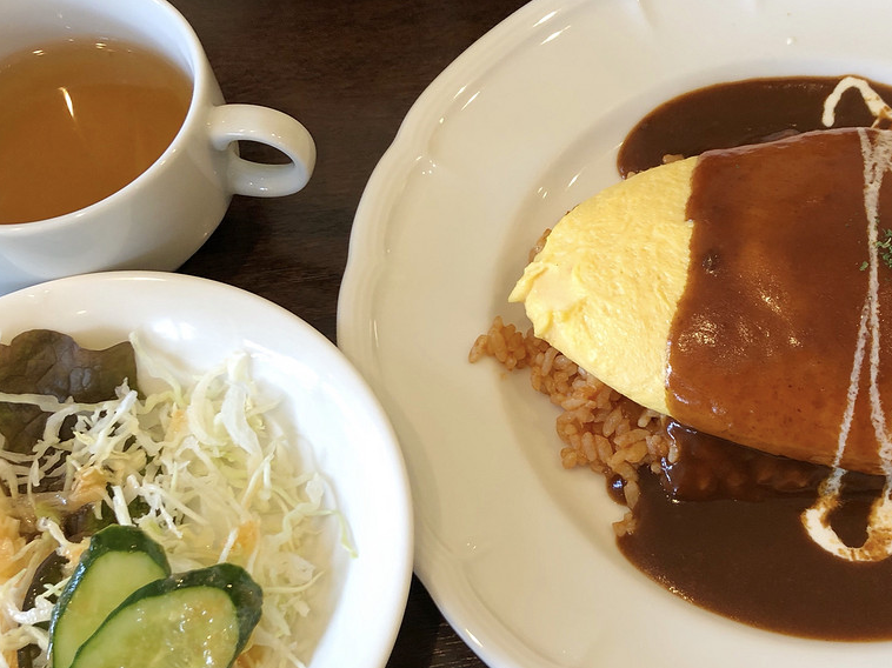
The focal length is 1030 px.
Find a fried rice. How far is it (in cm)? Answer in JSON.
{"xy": [585, 414], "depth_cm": 32.7}
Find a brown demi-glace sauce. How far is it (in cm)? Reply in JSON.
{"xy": [764, 494], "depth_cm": 32.4}
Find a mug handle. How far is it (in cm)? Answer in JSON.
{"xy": [265, 134], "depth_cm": 29.2}
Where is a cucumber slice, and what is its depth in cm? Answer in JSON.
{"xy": [155, 663], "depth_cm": 23.7}
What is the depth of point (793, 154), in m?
0.326
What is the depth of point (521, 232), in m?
0.351
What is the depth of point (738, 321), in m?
0.301
